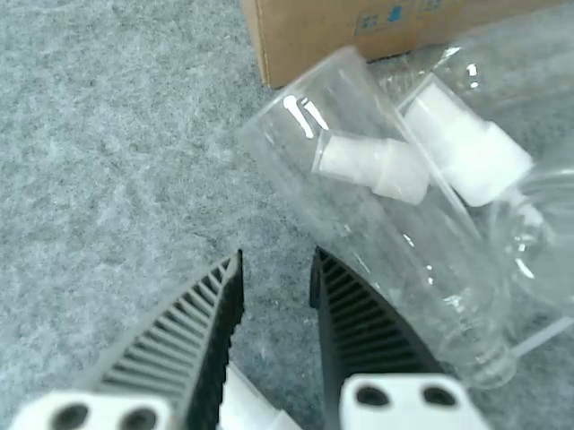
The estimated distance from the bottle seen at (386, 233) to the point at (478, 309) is 40 mm.
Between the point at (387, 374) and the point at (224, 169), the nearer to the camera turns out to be the point at (387, 374).
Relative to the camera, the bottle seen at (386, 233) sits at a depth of 148 mm.
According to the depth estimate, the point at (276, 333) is 141 mm from the camera.
